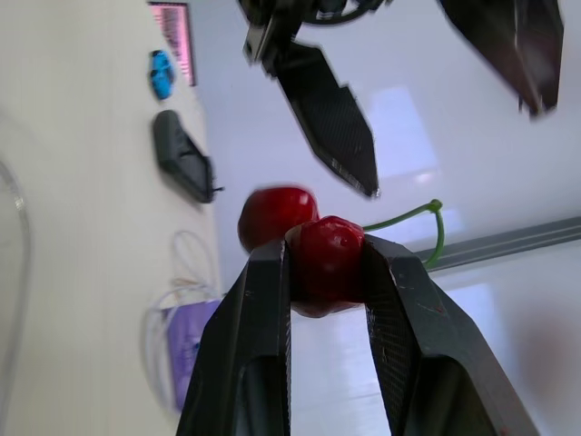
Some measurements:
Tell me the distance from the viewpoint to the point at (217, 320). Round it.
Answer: 7 centimeters
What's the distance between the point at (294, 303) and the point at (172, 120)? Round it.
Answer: 47 centimeters
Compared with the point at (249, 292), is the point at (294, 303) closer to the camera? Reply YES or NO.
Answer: NO
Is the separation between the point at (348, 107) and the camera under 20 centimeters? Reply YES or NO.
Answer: YES
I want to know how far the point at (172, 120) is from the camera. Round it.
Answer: 51 centimeters
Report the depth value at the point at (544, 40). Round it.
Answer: 10 centimeters
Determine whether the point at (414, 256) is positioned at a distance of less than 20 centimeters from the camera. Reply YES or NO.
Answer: YES
